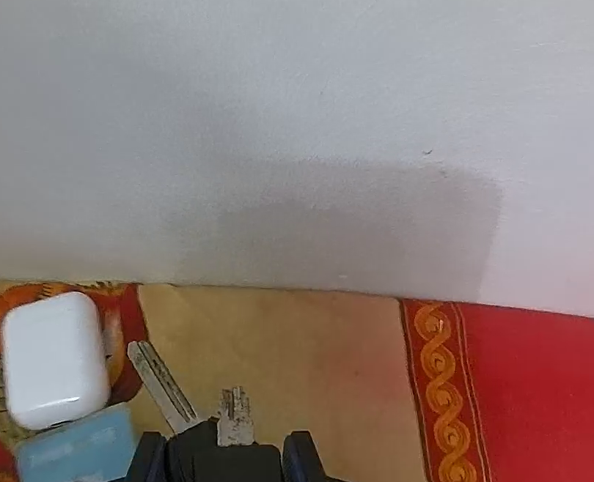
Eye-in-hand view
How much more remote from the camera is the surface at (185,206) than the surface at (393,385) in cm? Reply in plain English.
By about 2.6 cm.
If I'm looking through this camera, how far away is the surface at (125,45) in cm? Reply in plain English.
Its depth is about 12.9 cm.
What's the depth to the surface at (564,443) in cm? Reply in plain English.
Its depth is about 14.3 cm.
